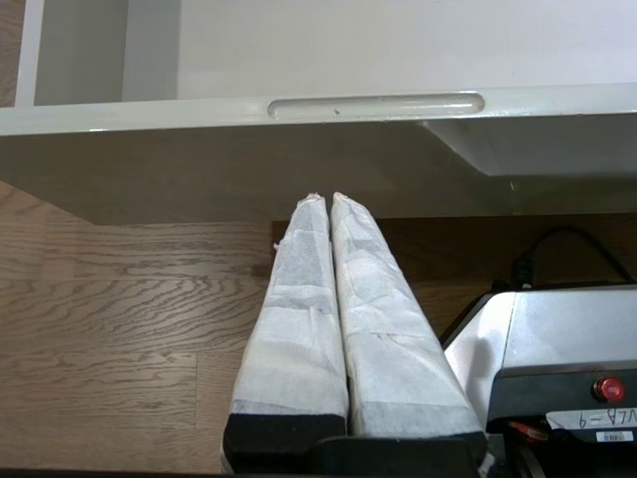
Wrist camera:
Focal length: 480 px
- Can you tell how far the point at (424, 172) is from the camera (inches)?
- 13.8in.
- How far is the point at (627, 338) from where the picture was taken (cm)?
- 60.1cm.
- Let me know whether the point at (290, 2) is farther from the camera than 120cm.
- No.
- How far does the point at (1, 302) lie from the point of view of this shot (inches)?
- 34.0in.
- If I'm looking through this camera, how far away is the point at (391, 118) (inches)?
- 10.9in.
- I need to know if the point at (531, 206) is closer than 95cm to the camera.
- Yes.
